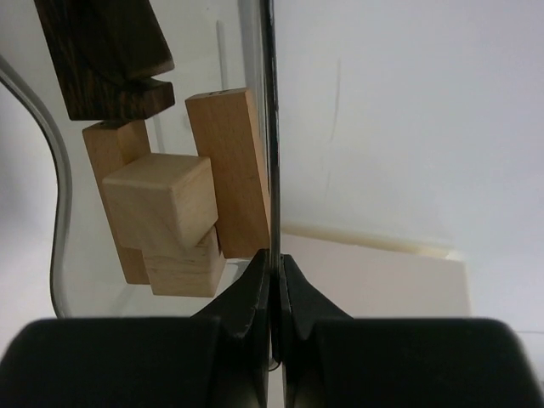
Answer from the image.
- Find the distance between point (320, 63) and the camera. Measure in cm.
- Somewhere near 54.7 cm.
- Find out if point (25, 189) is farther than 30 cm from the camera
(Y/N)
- N
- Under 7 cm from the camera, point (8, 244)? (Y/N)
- N
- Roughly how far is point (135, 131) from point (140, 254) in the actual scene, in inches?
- approx 2.0 in
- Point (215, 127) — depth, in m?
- About 0.126 m.
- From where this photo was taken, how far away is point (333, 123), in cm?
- I'd estimate 63.9 cm.
